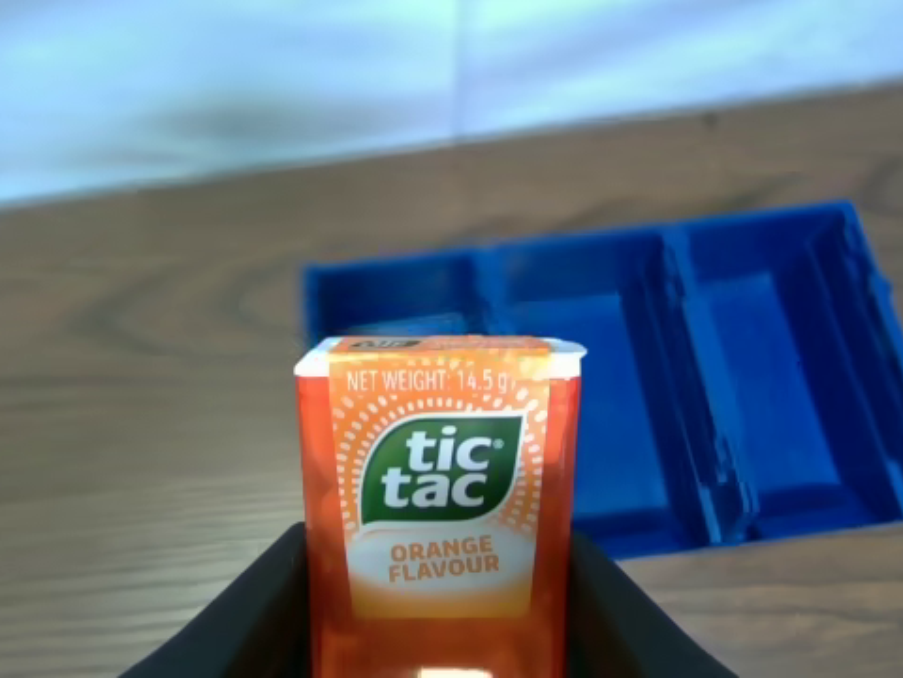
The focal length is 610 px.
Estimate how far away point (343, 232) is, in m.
0.41
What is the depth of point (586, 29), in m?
0.33
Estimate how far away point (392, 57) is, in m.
0.33
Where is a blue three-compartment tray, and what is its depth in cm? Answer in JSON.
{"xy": [796, 518], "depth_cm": 32.7}
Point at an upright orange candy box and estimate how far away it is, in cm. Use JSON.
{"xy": [439, 494], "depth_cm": 7.7}
